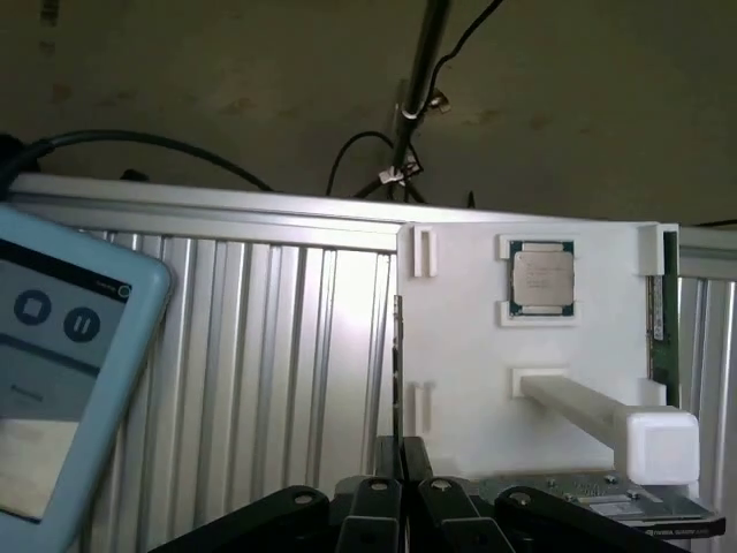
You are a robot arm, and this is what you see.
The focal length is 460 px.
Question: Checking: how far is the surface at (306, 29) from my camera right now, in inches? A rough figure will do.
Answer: That's 47 in.

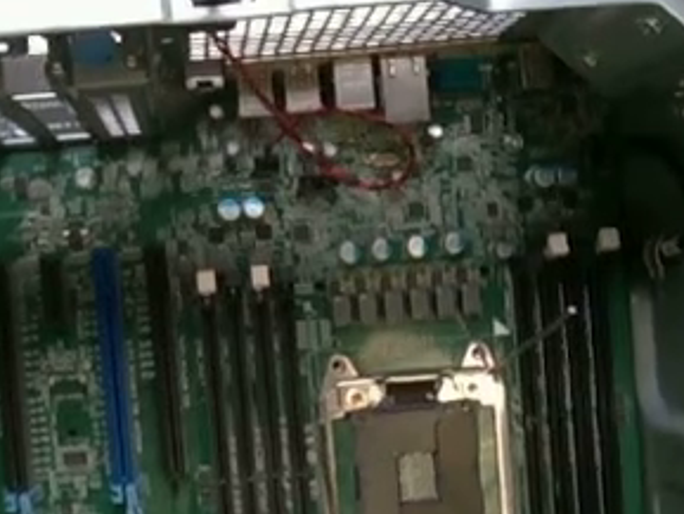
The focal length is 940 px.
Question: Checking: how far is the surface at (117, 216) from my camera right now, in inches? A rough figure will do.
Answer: That's 14 in.

